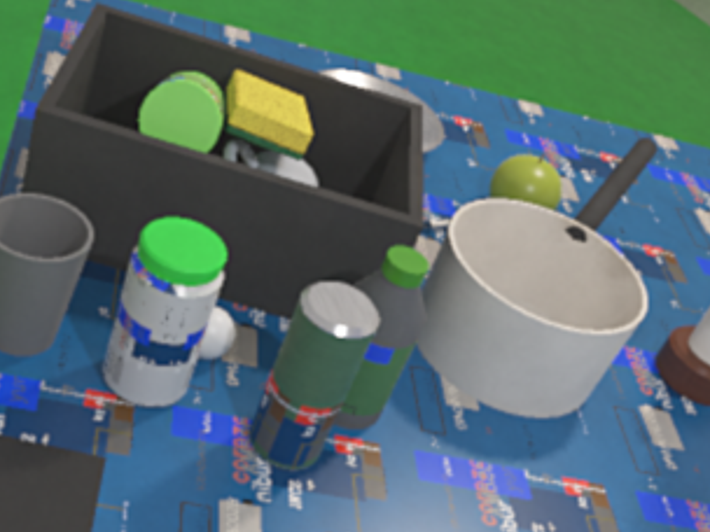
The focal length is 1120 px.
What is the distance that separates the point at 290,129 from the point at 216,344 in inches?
7.49

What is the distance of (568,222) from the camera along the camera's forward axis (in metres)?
0.987

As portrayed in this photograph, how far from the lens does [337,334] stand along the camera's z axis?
0.696 metres

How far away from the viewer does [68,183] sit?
84.0cm

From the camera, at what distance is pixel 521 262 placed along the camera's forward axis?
1.016 metres

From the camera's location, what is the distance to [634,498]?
34.32 inches

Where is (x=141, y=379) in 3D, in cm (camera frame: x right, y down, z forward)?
(-14.7, 7.7, 75.2)

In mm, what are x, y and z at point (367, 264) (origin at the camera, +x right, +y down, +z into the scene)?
(9, -1, 871)

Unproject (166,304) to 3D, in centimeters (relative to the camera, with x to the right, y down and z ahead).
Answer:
(-12.2, 2.5, 71.4)

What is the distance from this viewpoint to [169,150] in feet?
2.691

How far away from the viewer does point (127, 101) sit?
1.009 metres

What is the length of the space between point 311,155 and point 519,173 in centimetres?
21.4

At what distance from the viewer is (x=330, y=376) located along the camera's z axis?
71.7 centimetres

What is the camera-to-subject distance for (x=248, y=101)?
89.3 cm
